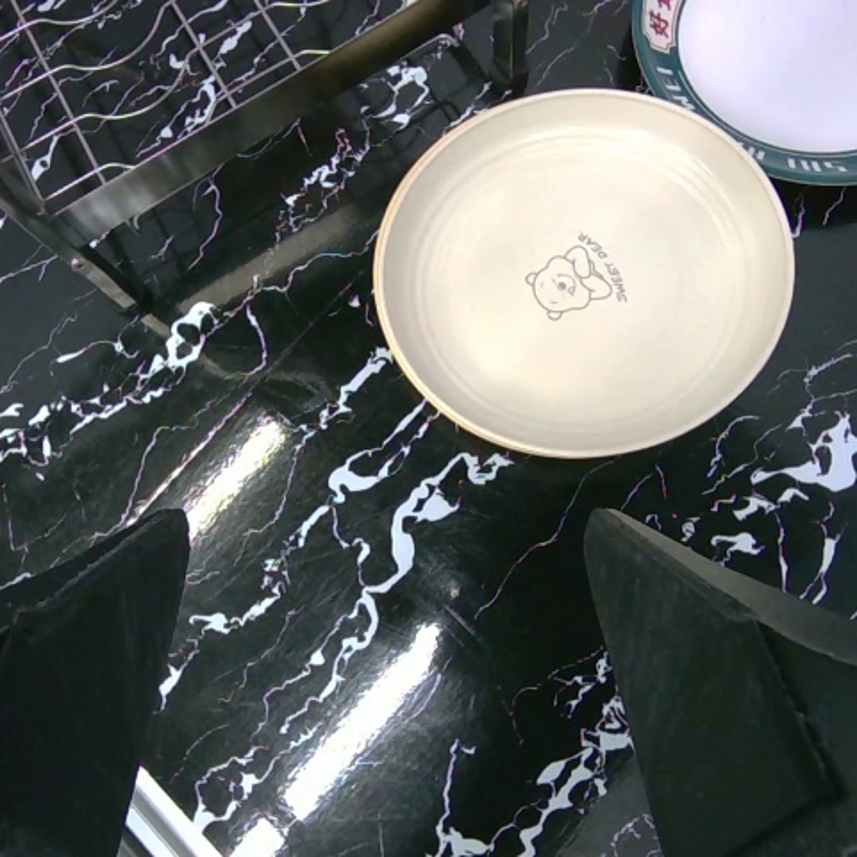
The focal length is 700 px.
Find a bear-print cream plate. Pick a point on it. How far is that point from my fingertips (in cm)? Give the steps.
Where the fingertips would meet: at (384, 527), depth ≈ 14.9 cm
Bear-print cream plate: at (586, 254), depth ≈ 36.7 cm
Forward = object depth - fingertip depth = 36.7 - 14.9 = 21.8 cm
Right of the fingertips ≈ 10.4 cm
Down from the fingertips ≈ -11.5 cm
Straight-line distance = √(forward² + right² + down²) = √(21.8² + 10.4² + (-11.5)²) = 26.8 cm
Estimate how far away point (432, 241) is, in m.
0.378
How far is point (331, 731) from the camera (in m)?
0.349
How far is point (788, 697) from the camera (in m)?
0.074
